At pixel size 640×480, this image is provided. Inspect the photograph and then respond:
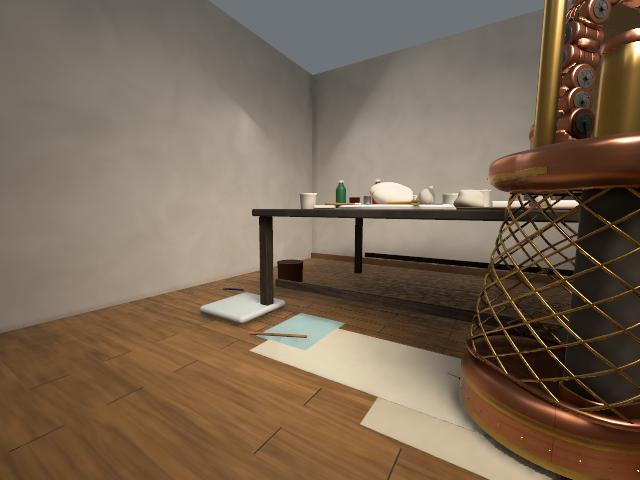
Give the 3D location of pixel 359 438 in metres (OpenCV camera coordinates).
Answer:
(0.128, 0.641, 0.939)

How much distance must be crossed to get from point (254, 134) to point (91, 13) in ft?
5.29

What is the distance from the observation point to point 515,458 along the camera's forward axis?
86.0 cm

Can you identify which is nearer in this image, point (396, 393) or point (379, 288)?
point (396, 393)

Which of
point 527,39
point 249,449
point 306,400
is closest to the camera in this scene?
point 249,449

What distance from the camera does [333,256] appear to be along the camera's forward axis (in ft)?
14.06

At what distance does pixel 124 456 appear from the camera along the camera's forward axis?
865mm

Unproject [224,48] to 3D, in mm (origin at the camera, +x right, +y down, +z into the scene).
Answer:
(-963, -1930, 2932)

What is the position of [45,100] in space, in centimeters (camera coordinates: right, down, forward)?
(-172.3, -87.5, 182.5)

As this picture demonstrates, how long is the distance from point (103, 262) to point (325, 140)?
3124mm

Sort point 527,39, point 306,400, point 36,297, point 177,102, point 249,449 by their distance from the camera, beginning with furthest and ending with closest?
point 527,39, point 177,102, point 36,297, point 306,400, point 249,449

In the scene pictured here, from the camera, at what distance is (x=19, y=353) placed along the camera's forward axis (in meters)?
1.48

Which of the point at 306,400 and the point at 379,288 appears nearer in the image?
the point at 306,400

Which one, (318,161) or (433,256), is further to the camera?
(318,161)

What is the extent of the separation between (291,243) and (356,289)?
1.59 m

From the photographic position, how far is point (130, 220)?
2.28 m

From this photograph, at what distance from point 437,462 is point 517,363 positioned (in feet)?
1.46

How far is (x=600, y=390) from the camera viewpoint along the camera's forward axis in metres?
0.76

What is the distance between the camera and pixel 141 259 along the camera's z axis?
237.0cm

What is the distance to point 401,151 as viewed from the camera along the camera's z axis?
366.6 centimetres

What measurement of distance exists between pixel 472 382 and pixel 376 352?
557 mm

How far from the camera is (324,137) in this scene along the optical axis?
4233mm

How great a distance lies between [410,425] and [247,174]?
2908 mm
